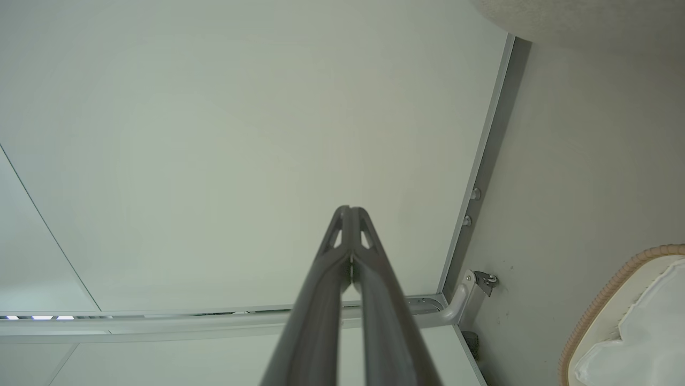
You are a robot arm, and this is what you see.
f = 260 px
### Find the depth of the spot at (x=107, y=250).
725 millimetres

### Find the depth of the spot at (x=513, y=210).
665 millimetres

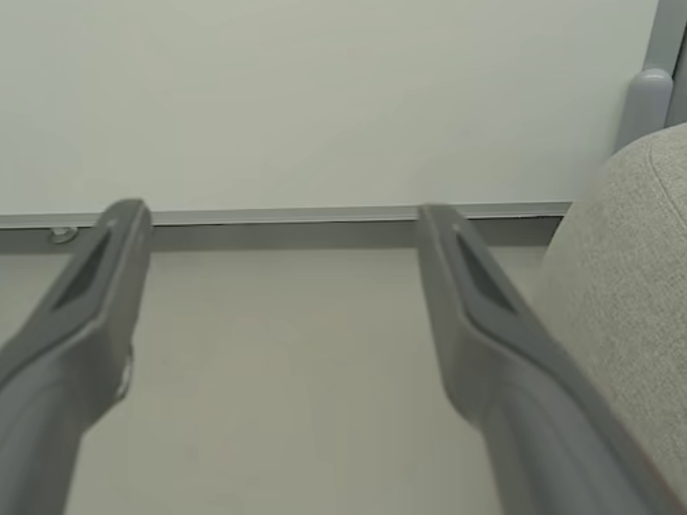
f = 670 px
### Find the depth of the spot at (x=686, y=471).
306 millimetres

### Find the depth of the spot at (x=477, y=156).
721 millimetres

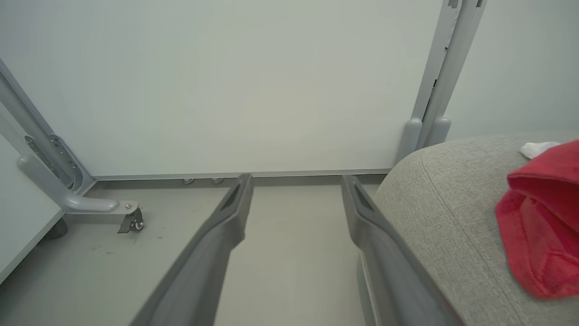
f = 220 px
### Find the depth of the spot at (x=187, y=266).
64 millimetres

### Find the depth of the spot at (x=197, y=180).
769 millimetres

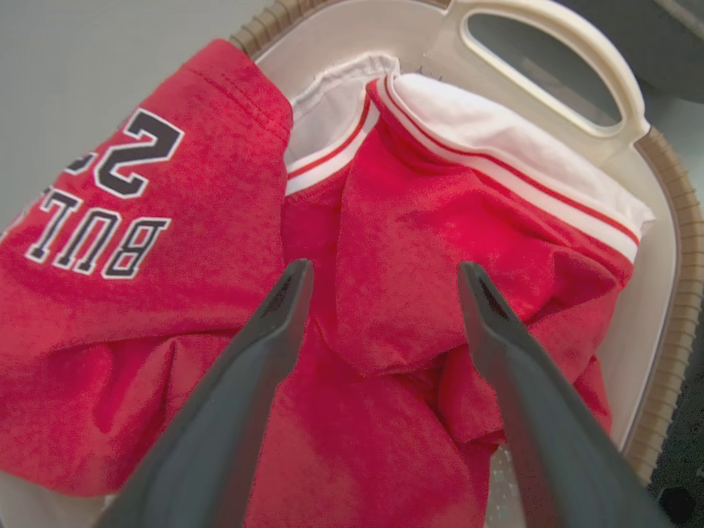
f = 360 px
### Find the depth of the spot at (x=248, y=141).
157 millimetres

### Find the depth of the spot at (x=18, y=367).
117 millimetres

